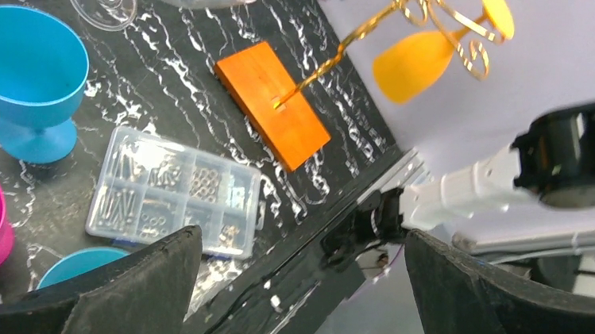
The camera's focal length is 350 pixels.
Question: Nudging the blue cup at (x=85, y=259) sideways with fingers on its left side in the camera's view: toward the gripper or away from the gripper?
Answer: toward the gripper

Question: Which half of the frame is the worse place to drop a tool that must not touch the blue cup, right or left?
Answer: left

